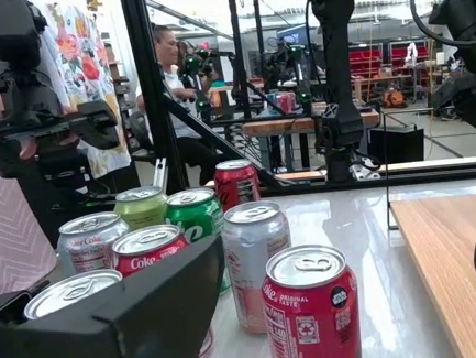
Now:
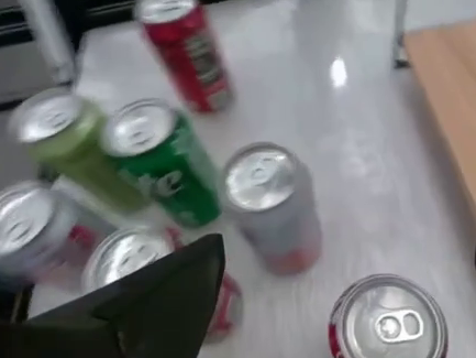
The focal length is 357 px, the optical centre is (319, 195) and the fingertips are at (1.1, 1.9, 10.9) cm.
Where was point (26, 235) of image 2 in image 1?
[93, 227]
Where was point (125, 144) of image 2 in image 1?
[177, 201]
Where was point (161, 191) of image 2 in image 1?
[185, 238]
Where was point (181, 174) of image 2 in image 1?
[202, 232]
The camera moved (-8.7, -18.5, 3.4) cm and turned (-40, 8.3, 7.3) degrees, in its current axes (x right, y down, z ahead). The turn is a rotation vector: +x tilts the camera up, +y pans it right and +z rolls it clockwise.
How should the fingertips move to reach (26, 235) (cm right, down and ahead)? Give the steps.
In image 1: (93, 227)
Lens distortion: small
Without the rotation = (93, 227) rotated by (40, -8.3, -7.3) degrees = (-54, -20)
Shift in y = -20 - 235 = -255 px
Pixels from centre = -20 - 195 = -215 px
Depth = (focal length * move down - pixels from centre * move ahead) / shift = (357 * (-18.5) - (-215) * 3.4) / (-255) = (-6604.5 - (-731)) / (-255) = -5873.5 / (-255) = 23.0 cm
Right of the camera ≈ -19.1 cm
Down from the camera ≈ 2.6 cm
Offset = (right, down, depth) - fingertips = (-19.1, 2.6, 23.0) - (1.1, 1.9, 10.9) = (-20.2, 0.7, 12.1) cm
If I closed now, would that point be between the fingertips? no
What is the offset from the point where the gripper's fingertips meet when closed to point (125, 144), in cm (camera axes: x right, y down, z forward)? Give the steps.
In image 1: (177, 201)
Lens distortion: small
Without the rotation = (177, 201) rotated by (40, -8.3, -7.3) degrees = (44, -74)
Shift in y = -74 - 144 = -218 px
Pixels from centre = -74 - 195 = -269 px
Depth = (focal length * move down - pixels from centre * move ahead) / shift = (357 * (-18.5) - (-269) * 3.4) / (-218) = (-6604.5 - (-914.6)) / (-218) = -5689.9 / (-218) = 26.1 cm
Right of the camera = (x - centre x) * depth / focal length = (125 - 319) * 26.1 / 357 = -14.2 cm
Down from the camera = (y - centre y) * depth / focal length = (144 - 195) * 26.1 / 357 = -3.7 cm
Offset = (right, down, depth) - fingertips = (-14.2, -3.7, 26.1) - (1.1, 1.9, 10.9) = (-15.3, -5.6, 15.2) cm
If I closed now, would that point be between the fingertips? no
